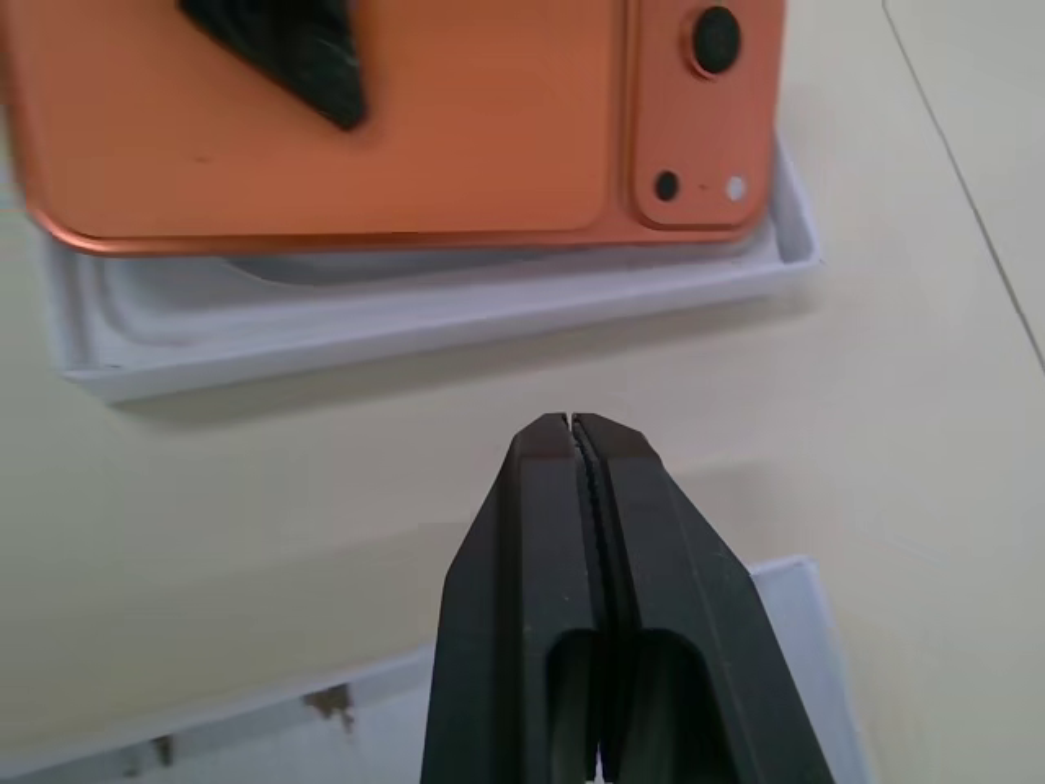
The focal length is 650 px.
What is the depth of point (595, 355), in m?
0.18
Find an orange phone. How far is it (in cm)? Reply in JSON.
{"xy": [637, 147], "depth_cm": 15.6}
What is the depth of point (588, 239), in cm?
15.9
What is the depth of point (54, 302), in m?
0.14
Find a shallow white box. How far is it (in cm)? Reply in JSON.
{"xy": [142, 327], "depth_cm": 14.8}
